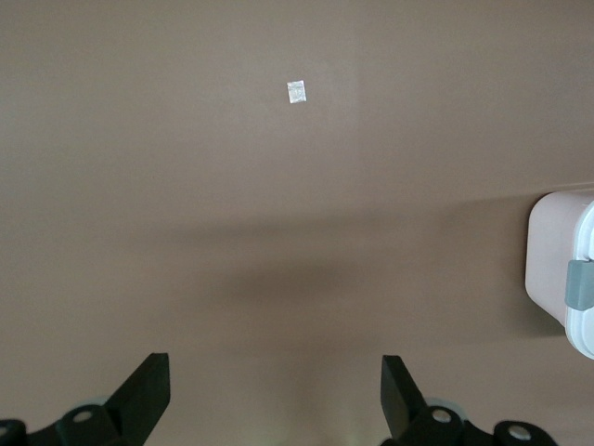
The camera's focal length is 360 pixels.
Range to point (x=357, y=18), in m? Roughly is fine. Approximately 0.50 m
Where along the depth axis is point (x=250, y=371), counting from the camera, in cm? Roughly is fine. Approximately 63 cm
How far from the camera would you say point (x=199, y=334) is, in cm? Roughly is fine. Approximately 61 cm
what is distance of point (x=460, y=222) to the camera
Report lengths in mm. Approximately 576 mm
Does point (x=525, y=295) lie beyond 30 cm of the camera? Yes
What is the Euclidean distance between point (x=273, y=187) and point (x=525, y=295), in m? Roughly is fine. Approximately 0.47 m
